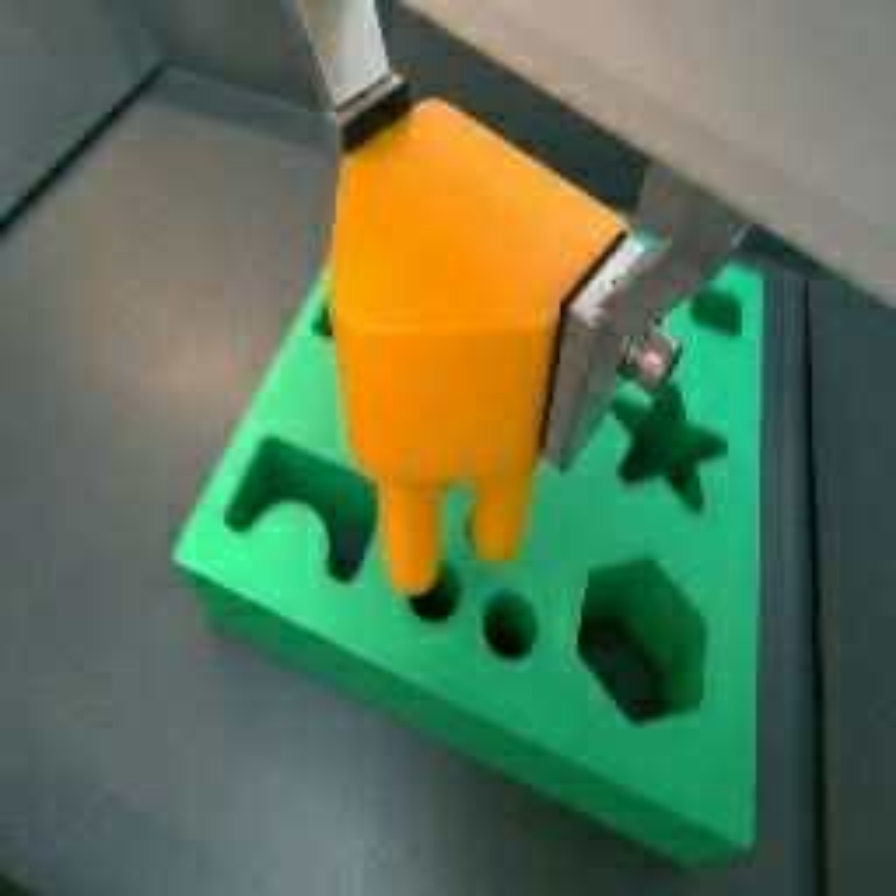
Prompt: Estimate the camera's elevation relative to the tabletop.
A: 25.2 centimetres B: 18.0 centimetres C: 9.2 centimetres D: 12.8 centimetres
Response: A

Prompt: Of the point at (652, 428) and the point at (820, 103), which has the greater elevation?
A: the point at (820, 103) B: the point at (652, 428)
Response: A

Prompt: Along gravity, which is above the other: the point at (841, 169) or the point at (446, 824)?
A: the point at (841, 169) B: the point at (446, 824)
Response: A

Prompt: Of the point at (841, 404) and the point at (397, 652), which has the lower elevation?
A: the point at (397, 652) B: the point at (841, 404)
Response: B

